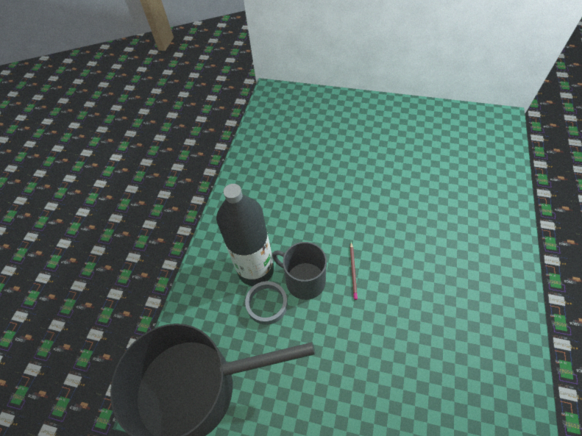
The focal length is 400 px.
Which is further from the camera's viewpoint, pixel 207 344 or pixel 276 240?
pixel 276 240

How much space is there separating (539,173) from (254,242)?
1899mm

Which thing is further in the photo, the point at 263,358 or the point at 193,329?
the point at 193,329

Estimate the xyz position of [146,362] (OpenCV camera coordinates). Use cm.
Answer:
(-29.5, 29.4, 81.0)

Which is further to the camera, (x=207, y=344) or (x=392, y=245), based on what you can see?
(x=392, y=245)

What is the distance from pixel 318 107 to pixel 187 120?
140.1 cm

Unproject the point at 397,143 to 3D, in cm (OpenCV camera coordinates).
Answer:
(30.2, -21.0, 112.3)

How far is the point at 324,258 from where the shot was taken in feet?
2.732

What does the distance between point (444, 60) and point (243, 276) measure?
810 millimetres

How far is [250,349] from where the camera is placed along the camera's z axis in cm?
83.9

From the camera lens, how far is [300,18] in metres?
1.101

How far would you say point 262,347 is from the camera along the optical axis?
2.755 ft

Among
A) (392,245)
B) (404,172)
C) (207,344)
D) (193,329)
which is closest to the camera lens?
(193,329)

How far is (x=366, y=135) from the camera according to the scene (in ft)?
3.761

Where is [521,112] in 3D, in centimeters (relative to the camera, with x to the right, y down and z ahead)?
(67.3, -30.7, 116.2)

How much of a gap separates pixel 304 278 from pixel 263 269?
0.108 meters

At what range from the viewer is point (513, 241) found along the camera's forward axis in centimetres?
94.1

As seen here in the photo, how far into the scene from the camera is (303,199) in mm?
1038

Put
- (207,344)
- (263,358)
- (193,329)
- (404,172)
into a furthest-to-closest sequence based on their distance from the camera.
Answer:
(404,172), (207,344), (193,329), (263,358)

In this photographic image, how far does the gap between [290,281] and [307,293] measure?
0.173 feet

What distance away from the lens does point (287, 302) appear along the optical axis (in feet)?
2.893

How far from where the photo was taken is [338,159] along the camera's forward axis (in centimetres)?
110.3

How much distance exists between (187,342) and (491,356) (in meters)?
0.630
